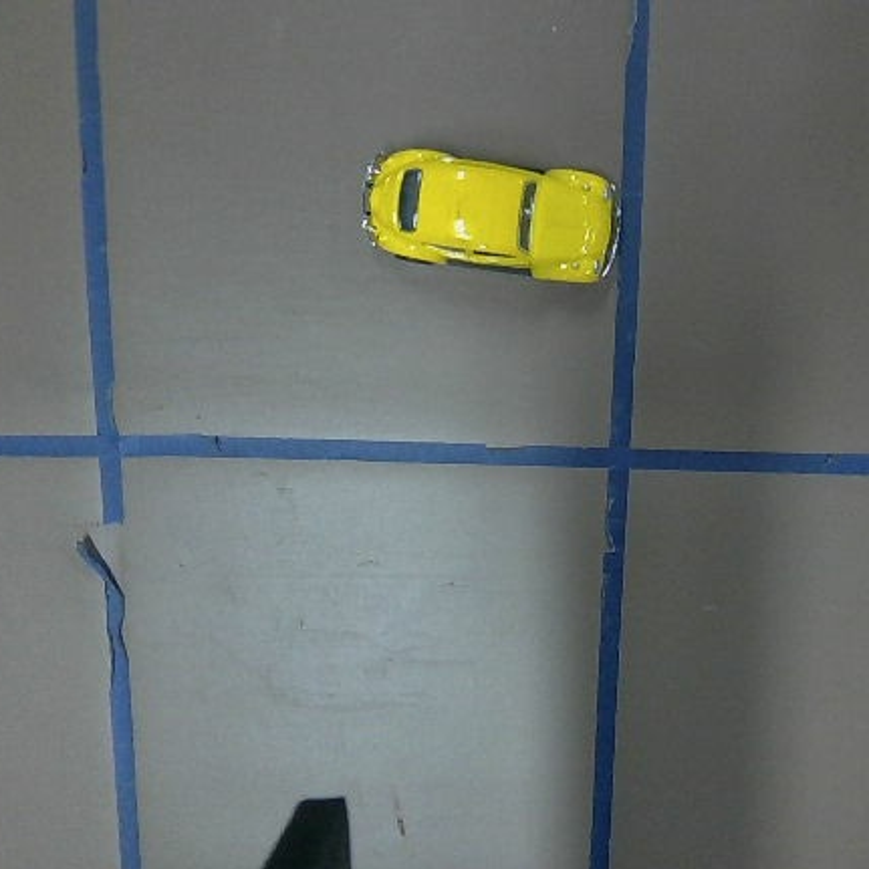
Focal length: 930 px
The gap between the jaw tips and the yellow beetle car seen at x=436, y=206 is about 30 cm.
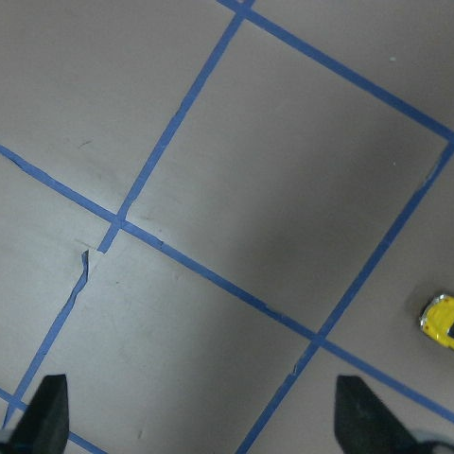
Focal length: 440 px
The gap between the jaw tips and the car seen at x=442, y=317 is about 36 cm.
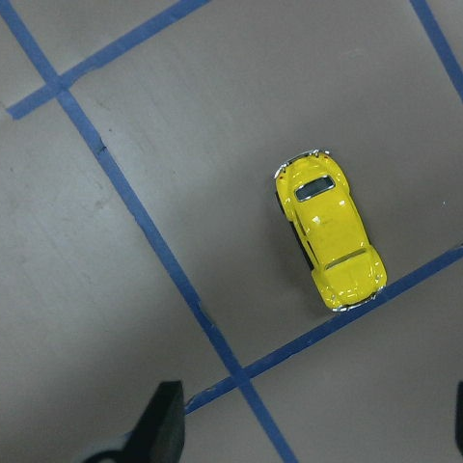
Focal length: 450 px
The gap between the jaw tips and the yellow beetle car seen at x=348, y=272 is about 14 cm.
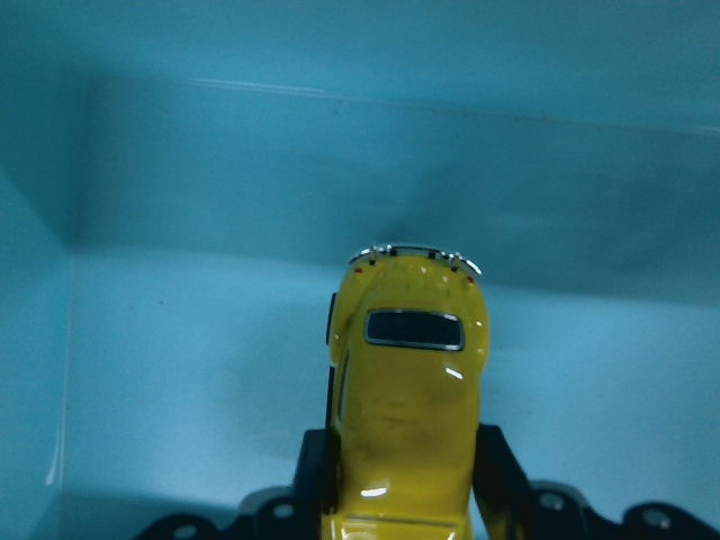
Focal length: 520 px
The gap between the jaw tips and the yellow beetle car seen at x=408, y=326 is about 5 cm.
